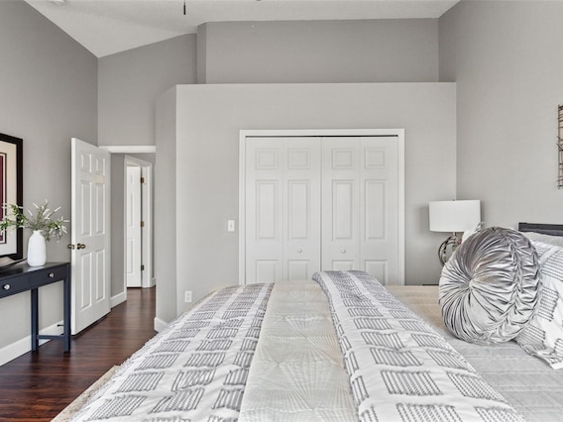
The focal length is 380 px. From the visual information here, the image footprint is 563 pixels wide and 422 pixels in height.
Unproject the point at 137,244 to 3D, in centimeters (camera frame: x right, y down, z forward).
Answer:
(-231, 53, 606)

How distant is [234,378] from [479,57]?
3243mm

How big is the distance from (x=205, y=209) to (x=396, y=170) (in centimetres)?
187

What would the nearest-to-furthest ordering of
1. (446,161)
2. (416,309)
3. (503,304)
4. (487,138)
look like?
(503,304)
(416,309)
(487,138)
(446,161)

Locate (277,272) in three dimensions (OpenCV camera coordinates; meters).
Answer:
(-0.04, 0.60, 3.62)

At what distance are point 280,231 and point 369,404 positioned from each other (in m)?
2.78

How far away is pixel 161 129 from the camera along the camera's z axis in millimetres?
3899

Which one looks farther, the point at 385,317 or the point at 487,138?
the point at 487,138

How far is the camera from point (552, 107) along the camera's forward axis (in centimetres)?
219

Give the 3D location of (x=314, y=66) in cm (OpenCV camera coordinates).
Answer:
(35, -153, 397)

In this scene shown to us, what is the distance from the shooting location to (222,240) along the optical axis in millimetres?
3642

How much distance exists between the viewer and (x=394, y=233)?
357 cm

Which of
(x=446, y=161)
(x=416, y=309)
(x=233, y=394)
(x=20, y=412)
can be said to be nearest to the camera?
(x=233, y=394)

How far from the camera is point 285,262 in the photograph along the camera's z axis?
3.62 m

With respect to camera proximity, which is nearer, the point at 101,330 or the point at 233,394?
the point at 233,394

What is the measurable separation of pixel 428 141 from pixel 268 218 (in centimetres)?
171

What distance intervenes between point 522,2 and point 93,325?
4.74 metres

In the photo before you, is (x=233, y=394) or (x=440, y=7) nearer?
(x=233, y=394)

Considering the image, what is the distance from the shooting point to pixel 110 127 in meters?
4.40

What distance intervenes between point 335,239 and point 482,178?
4.48ft

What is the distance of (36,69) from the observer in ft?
11.3

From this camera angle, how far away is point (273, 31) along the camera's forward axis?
398 centimetres

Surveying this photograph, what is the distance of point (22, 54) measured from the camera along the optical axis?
3253 millimetres
